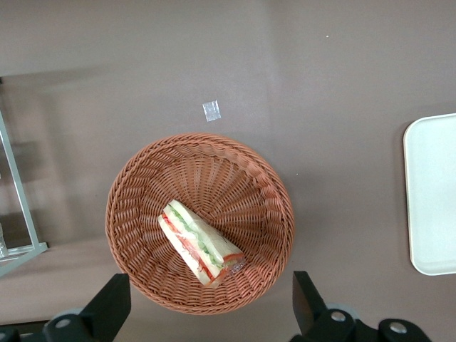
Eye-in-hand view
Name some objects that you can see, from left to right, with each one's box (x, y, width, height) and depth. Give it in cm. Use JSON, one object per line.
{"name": "white metal frame", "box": [0, 110, 48, 166], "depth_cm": 50.1}
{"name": "clear tape piece", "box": [0, 224, 9, 35], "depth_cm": 51.3}
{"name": "brown wicker basket", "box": [105, 133, 189, 182], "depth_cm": 46.3}
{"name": "wrapped sandwich", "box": [157, 200, 87, 88], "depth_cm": 37.4}
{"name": "clear tape piece", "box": [202, 100, 19, 22], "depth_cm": 46.4}
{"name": "white tray", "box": [404, 113, 52, 162], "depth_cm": 44.4}

